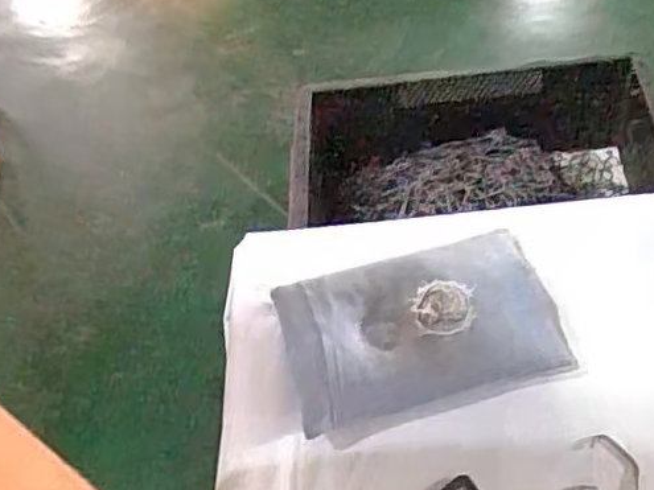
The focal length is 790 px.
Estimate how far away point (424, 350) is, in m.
0.482
